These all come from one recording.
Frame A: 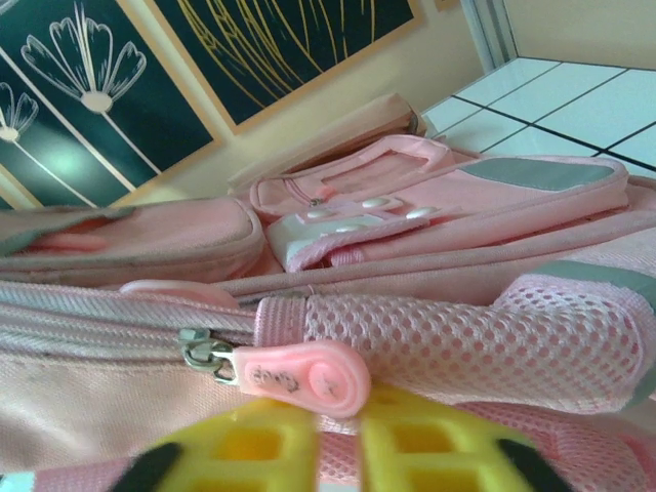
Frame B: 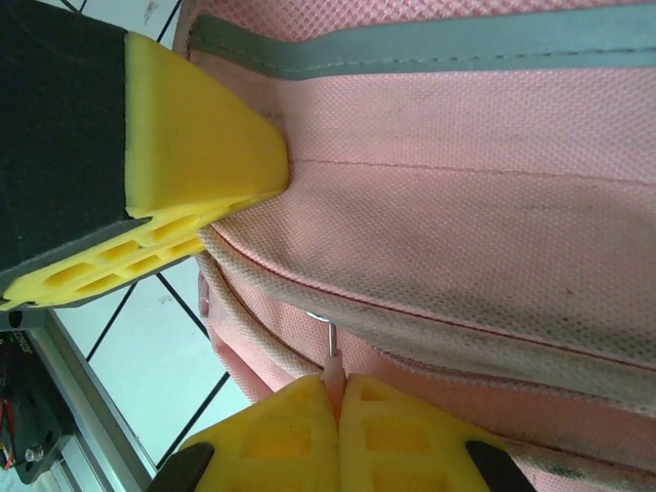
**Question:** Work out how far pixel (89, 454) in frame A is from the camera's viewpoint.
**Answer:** 106 mm

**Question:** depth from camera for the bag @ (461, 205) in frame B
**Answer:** 84 mm

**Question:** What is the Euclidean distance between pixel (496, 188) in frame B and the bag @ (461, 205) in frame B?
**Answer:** 8 mm

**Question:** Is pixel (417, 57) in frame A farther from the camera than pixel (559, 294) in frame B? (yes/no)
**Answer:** yes

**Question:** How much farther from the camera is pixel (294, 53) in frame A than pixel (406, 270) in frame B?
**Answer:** 506 mm

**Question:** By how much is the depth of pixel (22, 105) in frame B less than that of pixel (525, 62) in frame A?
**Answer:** 455 mm

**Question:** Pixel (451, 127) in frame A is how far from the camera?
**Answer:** 481 mm

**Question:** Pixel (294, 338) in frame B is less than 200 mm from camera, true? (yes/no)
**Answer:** yes

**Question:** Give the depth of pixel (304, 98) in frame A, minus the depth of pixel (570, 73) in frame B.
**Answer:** 547 mm

